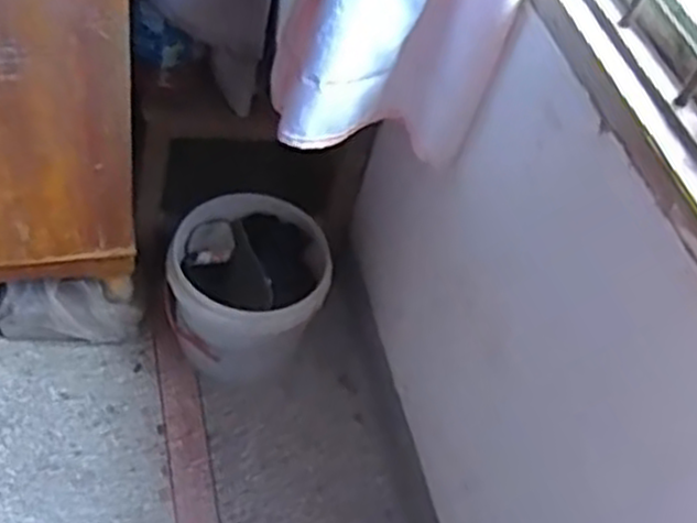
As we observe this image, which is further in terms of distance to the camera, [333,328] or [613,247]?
[333,328]

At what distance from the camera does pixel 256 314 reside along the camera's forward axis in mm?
1323

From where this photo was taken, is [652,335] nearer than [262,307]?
Yes

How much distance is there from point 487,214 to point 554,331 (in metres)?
0.177

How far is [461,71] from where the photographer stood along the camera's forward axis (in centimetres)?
109.1

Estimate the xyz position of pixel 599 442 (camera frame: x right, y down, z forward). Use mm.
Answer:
(300, 220, 1067)

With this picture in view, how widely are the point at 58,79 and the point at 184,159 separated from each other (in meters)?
0.356

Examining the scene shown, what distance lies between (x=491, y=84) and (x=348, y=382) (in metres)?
0.667

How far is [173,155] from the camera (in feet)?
4.548

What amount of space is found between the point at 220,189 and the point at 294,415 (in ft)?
1.373

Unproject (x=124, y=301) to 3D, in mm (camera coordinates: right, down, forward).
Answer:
(-398, 71, 1458)

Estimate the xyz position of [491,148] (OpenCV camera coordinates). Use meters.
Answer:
(0.177, -0.144, 1.111)

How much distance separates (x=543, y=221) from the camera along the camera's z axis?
3.574 feet

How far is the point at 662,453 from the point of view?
1.010 meters

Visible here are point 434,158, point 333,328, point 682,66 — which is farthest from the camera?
point 333,328

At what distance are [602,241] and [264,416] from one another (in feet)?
2.287

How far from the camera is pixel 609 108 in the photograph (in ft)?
2.781

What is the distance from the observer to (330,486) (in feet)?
4.684

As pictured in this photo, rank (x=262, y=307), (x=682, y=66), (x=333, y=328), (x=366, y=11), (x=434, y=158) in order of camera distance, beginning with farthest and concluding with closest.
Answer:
(x=333, y=328), (x=262, y=307), (x=434, y=158), (x=366, y=11), (x=682, y=66)

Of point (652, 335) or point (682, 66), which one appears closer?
point (682, 66)

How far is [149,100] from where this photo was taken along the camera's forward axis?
4.392 feet

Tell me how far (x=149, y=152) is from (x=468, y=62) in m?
0.573

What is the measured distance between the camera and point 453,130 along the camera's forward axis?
115.4 centimetres
